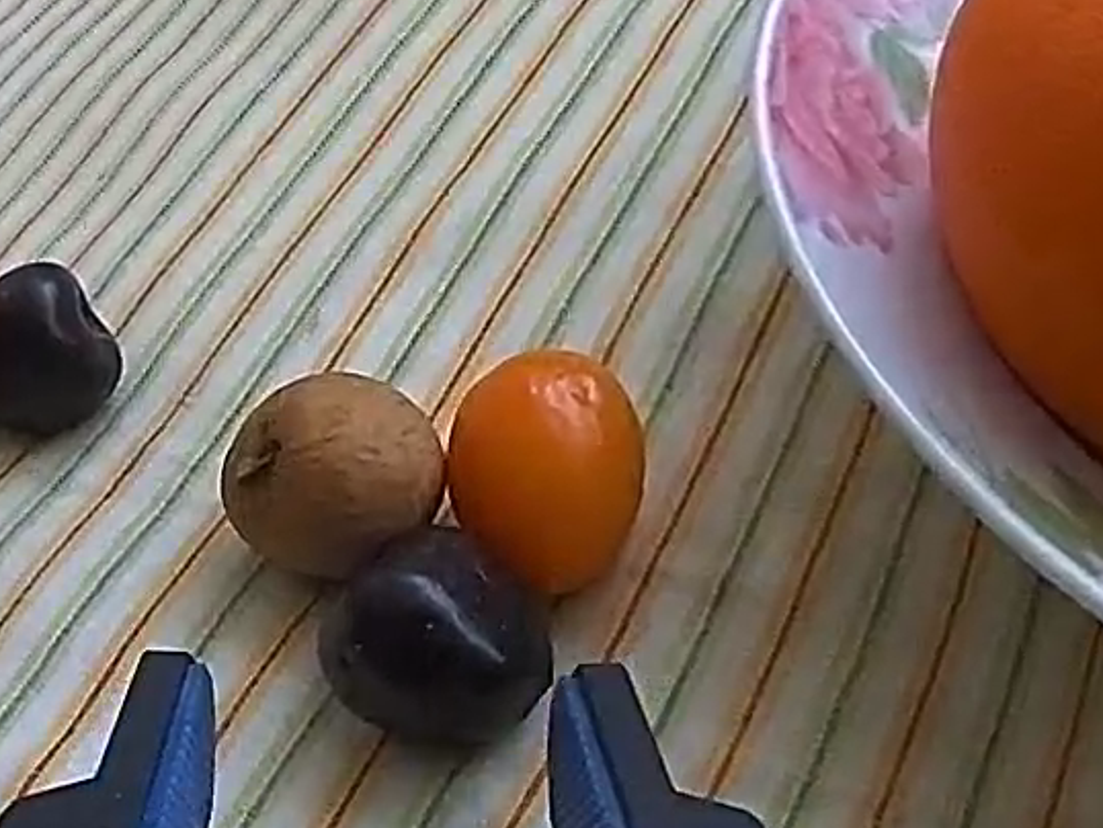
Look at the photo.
Q1. What gripper opening do I need for the dark plum, in millimeters? A rough figure will do. Tell me briefly.
A1. roughly 25mm

Q2. i need the depth for the dark plum
Report lengths in millimeters. A rough figure will do. Tell me briefly.
A2. Close to 132mm.

Q3. How much distance separates the camera from the bowl, in millimeters? A rough figure will do. Tell me briefly.
A3. 157mm from the camera.

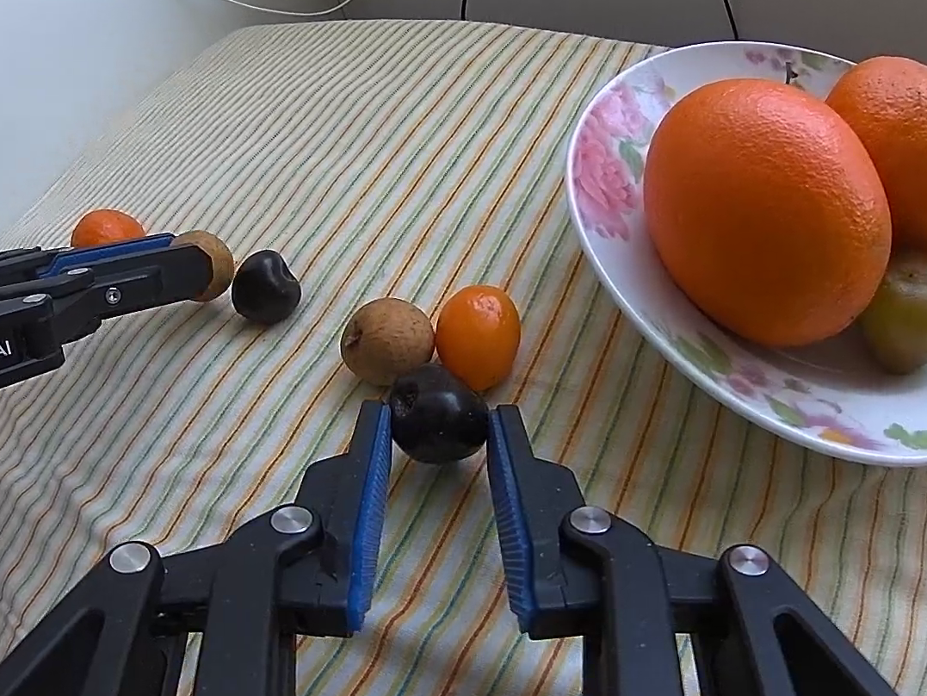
Q4. What gripper opening do I need for the dark plum-like fruit at pixel column 438, row 426, in millimeters? A rough figure will do. Tell me briefly.
A4. roughly 26mm

Q5. i need the depth for the flowered white bowl
Report lengths in millimeters. A rough figure will do. Tell me briefly.
A5. Close to 156mm.

Q6. How much distance separates the camera from the dark plum-like fruit at pixel column 438, row 426, in millimeters? A rough figure will do. Tell me briefly.
A6. 117mm from the camera.

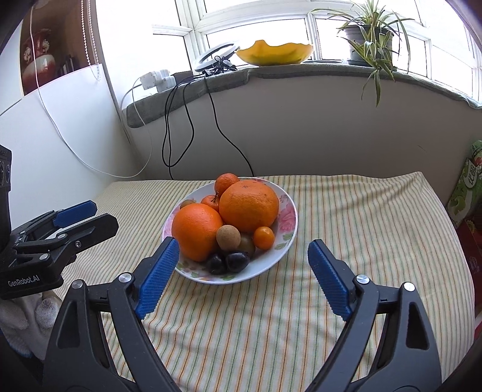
Q7. What gripper opening do I need for the kumquat, in millimeters? A rough figure will do. Tell me briefly.
A7. roughly 24mm

Q8. i need the depth for the striped tablecloth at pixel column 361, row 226
Report lengths in millimeters. A rough figure will do. Tell me briefly.
A8. Close to 210mm.

Q9. How much distance separates the camera from the yellow bowl, in millimeters? A rough figure will do. Tell me briefly.
A9. 310mm from the camera.

